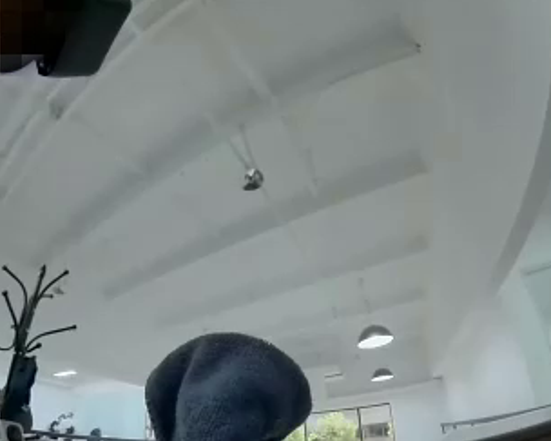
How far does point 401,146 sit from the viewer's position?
11.639 ft

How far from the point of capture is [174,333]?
18.199 ft

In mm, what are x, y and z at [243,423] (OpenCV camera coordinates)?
(-9, 76, 85)

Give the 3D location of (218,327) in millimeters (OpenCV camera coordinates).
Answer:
(-1182, 2267, 5499)

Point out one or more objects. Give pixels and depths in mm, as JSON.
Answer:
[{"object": "dark blue cloth", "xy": [223, 407], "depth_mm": 86}]

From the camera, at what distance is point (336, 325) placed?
18.579 feet

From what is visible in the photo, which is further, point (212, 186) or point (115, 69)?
point (212, 186)

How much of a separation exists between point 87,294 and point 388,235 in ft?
17.807

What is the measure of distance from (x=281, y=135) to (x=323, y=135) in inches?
18.97

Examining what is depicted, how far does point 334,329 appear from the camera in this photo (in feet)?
18.793

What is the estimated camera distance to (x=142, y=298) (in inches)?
182.74

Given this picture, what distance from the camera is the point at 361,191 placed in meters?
3.923

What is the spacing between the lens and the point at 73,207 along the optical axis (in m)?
3.143

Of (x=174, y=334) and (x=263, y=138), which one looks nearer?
(x=263, y=138)

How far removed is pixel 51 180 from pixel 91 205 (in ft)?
2.042

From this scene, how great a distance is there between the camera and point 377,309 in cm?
541.5

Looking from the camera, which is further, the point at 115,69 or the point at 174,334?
the point at 174,334

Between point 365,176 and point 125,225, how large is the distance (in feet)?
10.884
